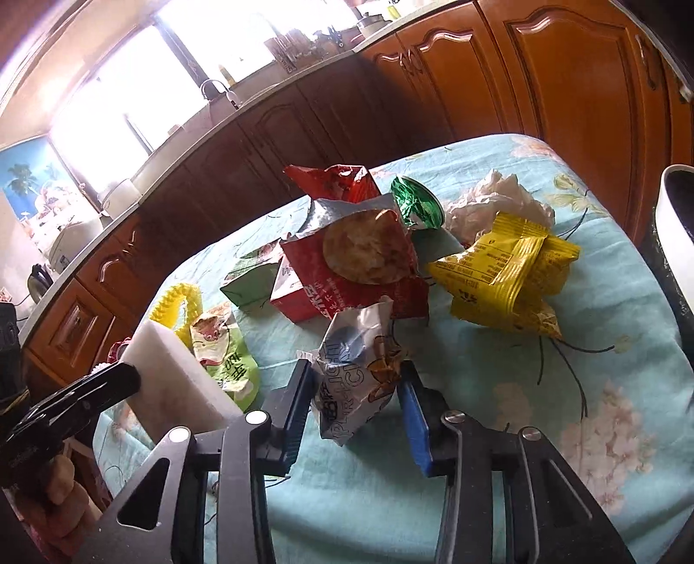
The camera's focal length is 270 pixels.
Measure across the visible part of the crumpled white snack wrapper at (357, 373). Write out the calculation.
True size ≈ 4.9 cm
Opposite edges: (341, 311), (369, 420)
Apparent size = √((369 - 341)² + (420 - 311)²) = 113 px
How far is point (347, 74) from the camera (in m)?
0.97
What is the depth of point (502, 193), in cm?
12.0
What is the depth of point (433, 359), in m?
0.13
